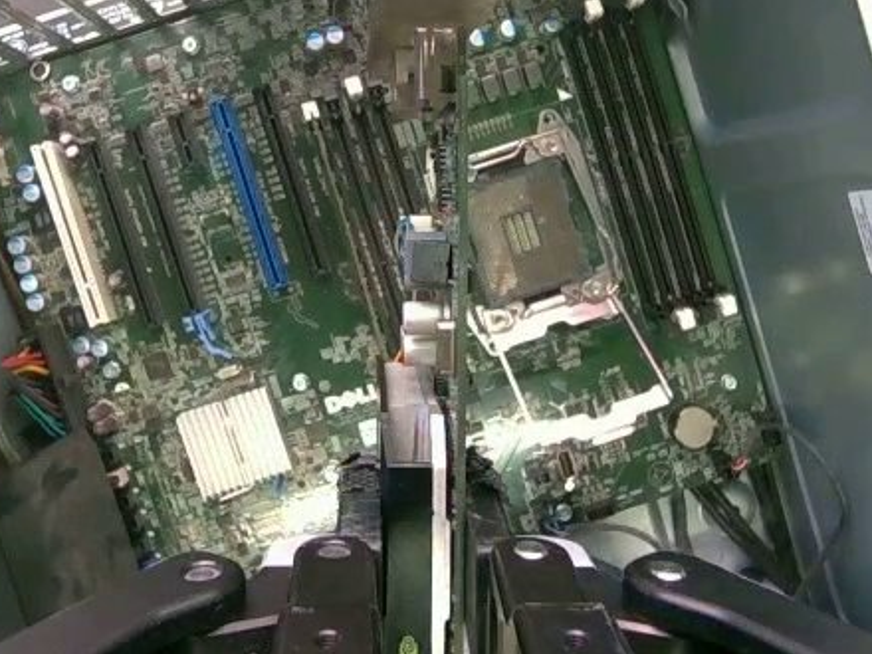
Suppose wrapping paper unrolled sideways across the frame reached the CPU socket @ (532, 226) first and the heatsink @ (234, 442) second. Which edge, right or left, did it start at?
right
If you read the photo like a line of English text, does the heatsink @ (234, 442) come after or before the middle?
before
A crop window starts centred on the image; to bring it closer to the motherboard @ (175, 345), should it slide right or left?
left
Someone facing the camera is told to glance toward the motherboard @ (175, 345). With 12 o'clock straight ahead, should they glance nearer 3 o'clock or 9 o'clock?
3 o'clock
